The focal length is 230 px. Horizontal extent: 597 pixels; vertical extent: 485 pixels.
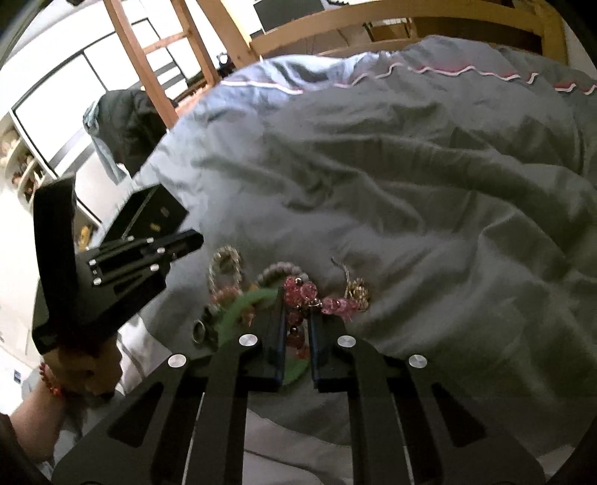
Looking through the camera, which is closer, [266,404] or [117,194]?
[266,404]

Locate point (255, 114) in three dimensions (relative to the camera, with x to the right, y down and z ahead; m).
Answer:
(-0.086, -0.252, 0.406)

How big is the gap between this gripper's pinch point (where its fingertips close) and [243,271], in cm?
9.5

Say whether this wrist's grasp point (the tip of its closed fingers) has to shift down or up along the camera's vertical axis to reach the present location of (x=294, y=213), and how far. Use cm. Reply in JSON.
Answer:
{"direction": "up", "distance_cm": 6.2}

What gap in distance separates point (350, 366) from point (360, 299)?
8.3 centimetres

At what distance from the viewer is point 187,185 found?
348mm

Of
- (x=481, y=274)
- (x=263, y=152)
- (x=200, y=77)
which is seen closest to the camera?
(x=481, y=274)

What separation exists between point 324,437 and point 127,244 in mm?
223

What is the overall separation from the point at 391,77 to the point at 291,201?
274 millimetres

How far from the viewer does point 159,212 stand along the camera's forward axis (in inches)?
11.16

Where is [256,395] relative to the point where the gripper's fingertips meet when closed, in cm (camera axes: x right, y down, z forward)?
(-3.1, 7.0, 0.2)

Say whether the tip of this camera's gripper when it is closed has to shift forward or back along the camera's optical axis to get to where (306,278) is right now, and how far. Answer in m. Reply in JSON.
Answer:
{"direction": "forward", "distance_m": 0.040}

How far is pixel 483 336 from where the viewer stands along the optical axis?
0.071 meters

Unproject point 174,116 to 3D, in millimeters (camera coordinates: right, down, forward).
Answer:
(-407, -405, 593)

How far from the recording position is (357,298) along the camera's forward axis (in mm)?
149

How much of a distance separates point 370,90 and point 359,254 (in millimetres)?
273

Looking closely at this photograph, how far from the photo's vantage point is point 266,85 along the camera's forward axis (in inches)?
16.81

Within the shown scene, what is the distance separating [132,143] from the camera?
1041mm

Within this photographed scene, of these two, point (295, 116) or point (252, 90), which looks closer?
point (295, 116)

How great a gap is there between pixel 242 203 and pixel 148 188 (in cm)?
18.0

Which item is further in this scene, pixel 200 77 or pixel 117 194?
pixel 117 194

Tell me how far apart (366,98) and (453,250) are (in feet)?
0.819

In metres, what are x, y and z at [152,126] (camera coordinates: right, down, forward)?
(-0.866, -0.675, 1.030)

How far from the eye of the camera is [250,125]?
0.392m

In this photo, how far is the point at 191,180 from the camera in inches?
13.79

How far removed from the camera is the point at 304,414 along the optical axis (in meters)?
0.105

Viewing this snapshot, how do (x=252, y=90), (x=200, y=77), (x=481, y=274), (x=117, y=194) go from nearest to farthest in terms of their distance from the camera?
(x=481, y=274)
(x=252, y=90)
(x=200, y=77)
(x=117, y=194)
